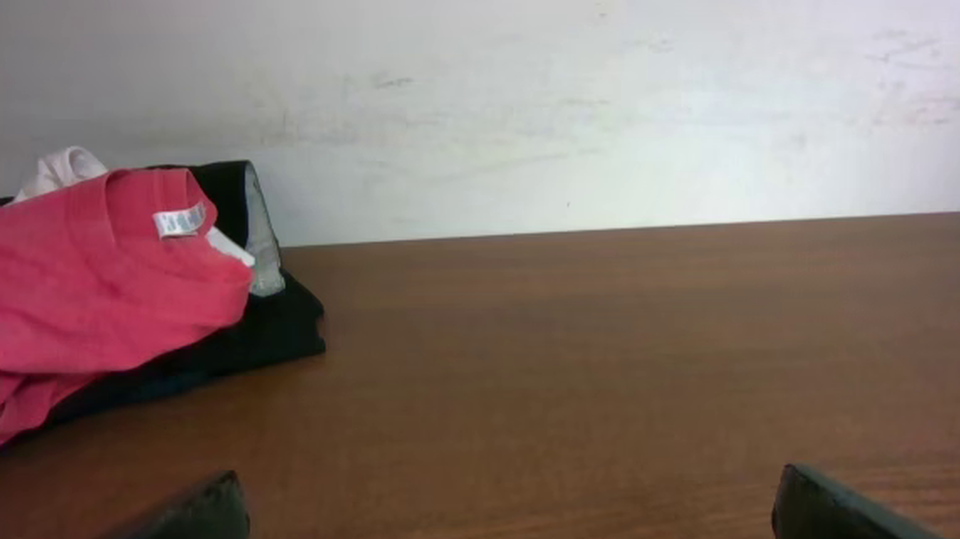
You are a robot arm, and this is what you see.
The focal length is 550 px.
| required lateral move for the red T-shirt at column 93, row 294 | left |
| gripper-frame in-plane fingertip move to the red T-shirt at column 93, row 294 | 26.7 cm to the left, 7.3 cm down |
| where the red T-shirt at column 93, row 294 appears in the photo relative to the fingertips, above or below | above |
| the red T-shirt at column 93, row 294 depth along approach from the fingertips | 23.7 cm |
